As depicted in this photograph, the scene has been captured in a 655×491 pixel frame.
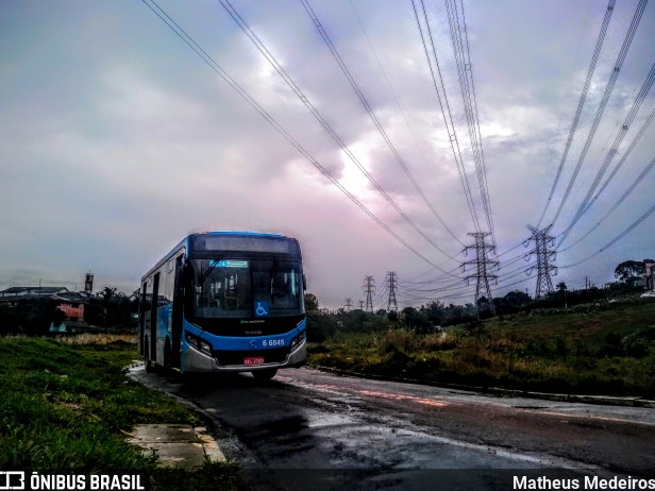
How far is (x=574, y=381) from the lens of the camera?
13118 millimetres

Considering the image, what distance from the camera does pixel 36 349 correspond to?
60.2 feet

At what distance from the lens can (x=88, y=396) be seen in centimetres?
875

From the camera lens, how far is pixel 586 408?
32.2 feet

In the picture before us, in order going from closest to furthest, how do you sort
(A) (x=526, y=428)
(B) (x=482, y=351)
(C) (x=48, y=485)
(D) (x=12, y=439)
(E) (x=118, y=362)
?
(C) (x=48, y=485)
(D) (x=12, y=439)
(A) (x=526, y=428)
(B) (x=482, y=351)
(E) (x=118, y=362)

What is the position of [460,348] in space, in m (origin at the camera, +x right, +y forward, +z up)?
(5.65, 20.37, -4.36)

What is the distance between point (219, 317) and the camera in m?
11.5

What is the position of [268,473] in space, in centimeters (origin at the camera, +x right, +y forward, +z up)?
(-64, 516, -246)

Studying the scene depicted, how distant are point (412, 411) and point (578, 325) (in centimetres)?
2881

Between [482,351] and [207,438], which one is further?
[482,351]

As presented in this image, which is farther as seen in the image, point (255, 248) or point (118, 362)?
point (118, 362)

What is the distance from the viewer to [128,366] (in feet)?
76.0

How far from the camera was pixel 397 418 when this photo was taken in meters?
8.13

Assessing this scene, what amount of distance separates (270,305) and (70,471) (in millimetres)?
8302

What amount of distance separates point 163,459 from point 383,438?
2863mm

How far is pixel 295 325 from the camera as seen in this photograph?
1232cm

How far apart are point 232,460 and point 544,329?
32214 millimetres

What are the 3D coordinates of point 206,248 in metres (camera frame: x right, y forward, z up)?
(-3.04, 12.04, -0.07)

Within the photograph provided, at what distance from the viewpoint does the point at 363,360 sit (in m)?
22.0

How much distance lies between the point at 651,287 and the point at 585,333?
41165 mm

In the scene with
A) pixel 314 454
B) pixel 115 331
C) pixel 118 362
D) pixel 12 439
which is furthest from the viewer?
pixel 115 331

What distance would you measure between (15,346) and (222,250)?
10494mm

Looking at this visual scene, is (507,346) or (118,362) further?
(118,362)
